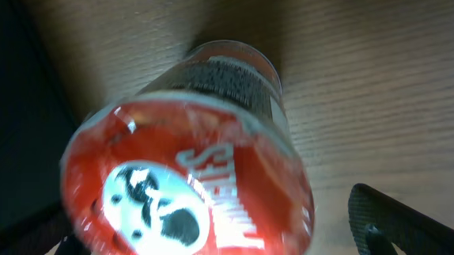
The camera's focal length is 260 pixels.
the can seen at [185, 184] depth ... 6.1 centimetres
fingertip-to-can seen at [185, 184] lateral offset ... left 0.8 centimetres
